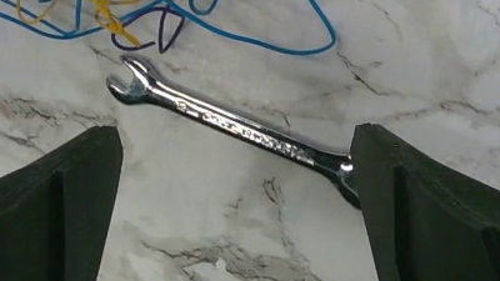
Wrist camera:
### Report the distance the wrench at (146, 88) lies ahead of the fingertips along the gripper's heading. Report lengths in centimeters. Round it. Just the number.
7

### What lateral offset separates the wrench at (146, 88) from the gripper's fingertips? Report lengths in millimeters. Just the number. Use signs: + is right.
-46

